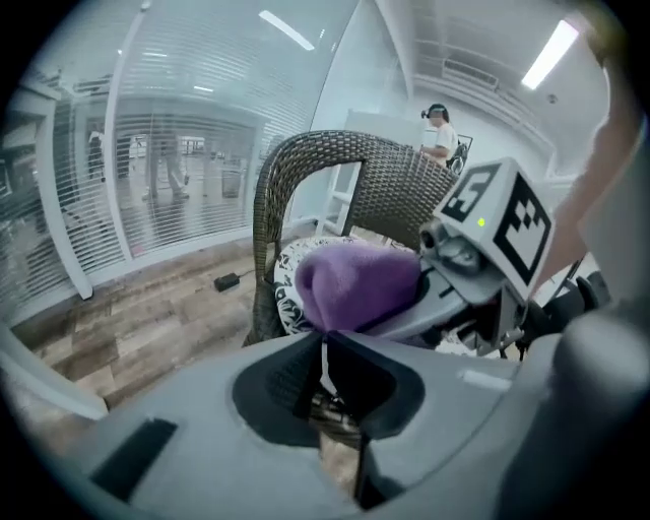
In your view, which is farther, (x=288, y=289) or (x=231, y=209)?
(x=231, y=209)

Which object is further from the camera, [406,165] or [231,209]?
[231,209]

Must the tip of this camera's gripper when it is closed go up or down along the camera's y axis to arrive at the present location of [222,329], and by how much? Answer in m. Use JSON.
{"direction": "down", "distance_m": 0.201}

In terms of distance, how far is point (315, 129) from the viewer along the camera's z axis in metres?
0.98

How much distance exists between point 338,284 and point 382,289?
3.4 centimetres

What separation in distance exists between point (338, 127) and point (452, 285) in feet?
5.24

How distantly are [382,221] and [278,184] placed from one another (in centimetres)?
29.5

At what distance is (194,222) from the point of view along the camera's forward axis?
2.300 ft

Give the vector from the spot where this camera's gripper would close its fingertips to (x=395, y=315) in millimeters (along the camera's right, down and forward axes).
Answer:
(47, -7, 1)

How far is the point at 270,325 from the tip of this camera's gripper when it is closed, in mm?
69

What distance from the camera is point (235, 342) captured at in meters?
0.43

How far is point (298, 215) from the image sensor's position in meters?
1.34

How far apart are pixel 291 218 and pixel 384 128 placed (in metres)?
0.97

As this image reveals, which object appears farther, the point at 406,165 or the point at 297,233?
the point at 297,233

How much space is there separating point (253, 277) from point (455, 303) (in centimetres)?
76.3

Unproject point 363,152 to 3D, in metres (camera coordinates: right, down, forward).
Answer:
(0.096, -0.269, 0.346)

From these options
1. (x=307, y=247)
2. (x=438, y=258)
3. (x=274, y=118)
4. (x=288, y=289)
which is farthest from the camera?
(x=274, y=118)

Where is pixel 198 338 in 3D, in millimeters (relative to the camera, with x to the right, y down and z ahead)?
(-420, 271, 385)

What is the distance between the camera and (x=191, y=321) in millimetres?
420

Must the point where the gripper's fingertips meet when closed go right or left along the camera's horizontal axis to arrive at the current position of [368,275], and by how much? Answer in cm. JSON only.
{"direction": "right", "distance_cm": 2.3}

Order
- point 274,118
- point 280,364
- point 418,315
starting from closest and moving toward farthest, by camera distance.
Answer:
point 280,364 < point 418,315 < point 274,118

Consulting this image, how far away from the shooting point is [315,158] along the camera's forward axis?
0.944 feet

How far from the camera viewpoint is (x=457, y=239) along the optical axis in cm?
10.0

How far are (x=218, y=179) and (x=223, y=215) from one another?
0.23 metres

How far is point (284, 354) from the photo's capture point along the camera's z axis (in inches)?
2.73

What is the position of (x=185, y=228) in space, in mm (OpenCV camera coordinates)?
(-773, -160, 664)

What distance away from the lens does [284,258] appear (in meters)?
0.21
